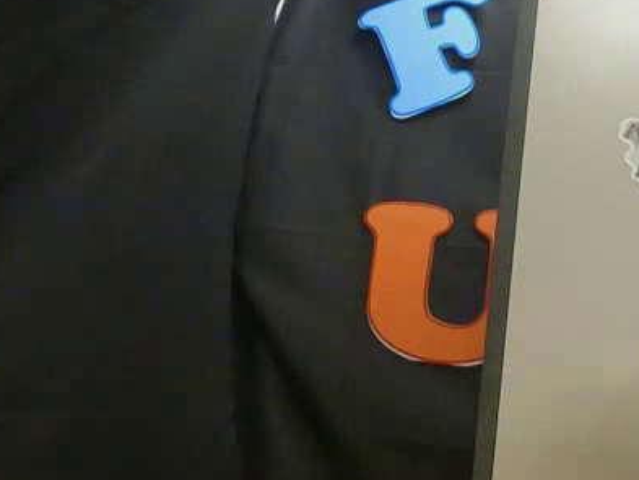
I want to know how far the surface at (574, 316) is from the camera. (Unit: cm)
35.1
I want to know how far the surface at (569, 199) is from the camera. (Unit: cm)
36.0
I want to know how far the surface at (194, 458) is from the camera. (Unit: cm)
81.2
I want to know how far the surface at (353, 39) is from the camera. (Unit: cm)
99.6
